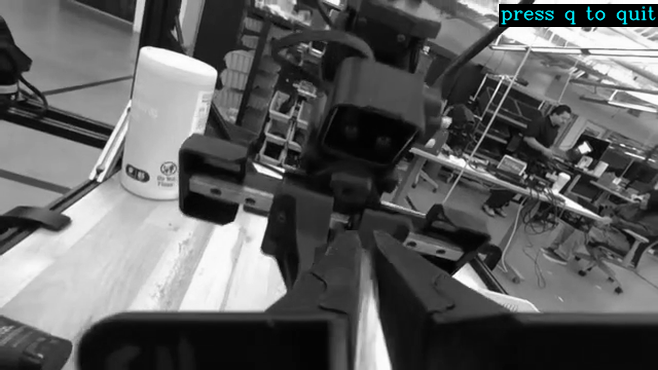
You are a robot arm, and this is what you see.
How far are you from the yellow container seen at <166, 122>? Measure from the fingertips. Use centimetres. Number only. 45.0
